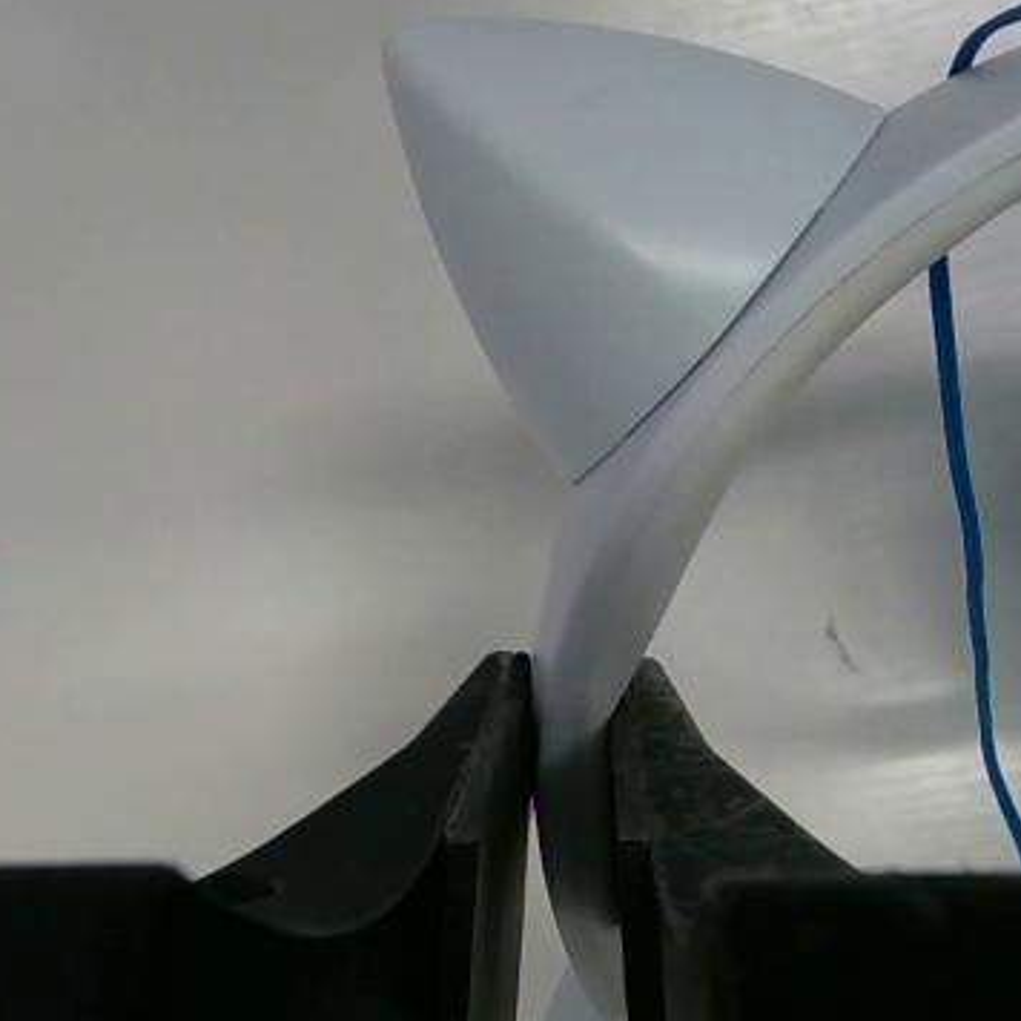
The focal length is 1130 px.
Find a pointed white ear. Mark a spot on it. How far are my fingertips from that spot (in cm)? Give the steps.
Where the fingertips would meet: at (572, 677), depth: about 14.9 cm
Pointed white ear: at (618, 182), depth: about 10.5 cm
Forward = object depth - fingertip depth = 10.5 - 14.9 = -4.4 cm
Right of the fingertips: about 0.6 cm
Down from the fingertips: about -5.1 cm
Distance = sqrt(forward^2 + right^2 + down^2) = sqrt((-4.4)^2 + 0.6^2 + (-5.1)^2) = 6.8 cm
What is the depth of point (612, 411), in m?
0.112
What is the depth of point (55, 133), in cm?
24.3
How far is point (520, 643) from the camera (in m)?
0.263
